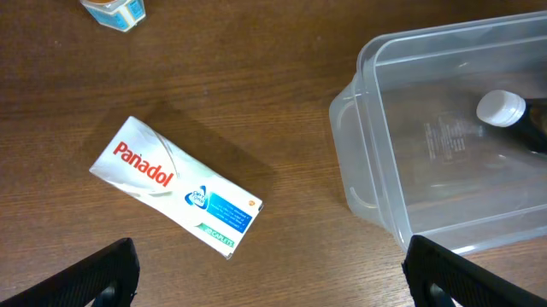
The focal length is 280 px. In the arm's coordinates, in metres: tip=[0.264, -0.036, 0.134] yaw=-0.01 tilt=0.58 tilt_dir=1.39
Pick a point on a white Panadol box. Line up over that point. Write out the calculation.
White Panadol box: at (141, 165)
Going straight down, the gripper lands at: (256, 216)
Offset right in the image ≈ -0.084 m
Offset up in the image ≈ 0.036 m
Image right, in the arm's axes = (cos(yaw), sin(yaw)) = (cos(-0.01), sin(-0.01)) = (1.000, -0.010)
Image up, in the arm's axes = (-sin(yaw), cos(yaw)) = (0.010, 1.000)
Move = offset right · image right + offset up · image up = -0.084 · (1.000, -0.010) + 0.036 · (0.010, 1.000) = (-0.084, 0.037) m
New position = tip + move = (0.264, -0.036) + (-0.084, 0.037) = (0.180, 0.001) m
Distance to move = √((-0.084)² + 0.037²) = 0.092 m
Lined up before the move (within 0.02 m)? 0.092 ≥ 0.02, so no
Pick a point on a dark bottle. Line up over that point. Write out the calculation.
Dark bottle: at (517, 114)
Going straight down, the gripper lands at: (256, 216)
Offset right in the image ≈ 0.226 m
Offset up in the image ≈ 0.086 m
Image right, in the arm's axes = (cos(yaw), sin(yaw)) = (cos(-0.01), sin(-0.01)) = (1.000, -0.010)
Image up, in the arm's axes = (-sin(yaw), cos(yaw)) = (0.010, 1.000)
Move = offset right · image right + offset up · image up = 0.226 · (1.000, -0.010) + 0.086 · (0.010, 1.000) = (0.227, 0.084) m
New position = tip + move = (0.264, -0.036) + (0.227, 0.084) = (0.491, 0.048) m
Distance to move = √(0.227² + 0.084²) = 0.242 m
Lined up before the move (within 0.02 m)? 0.242 ≥ 0.02, so no
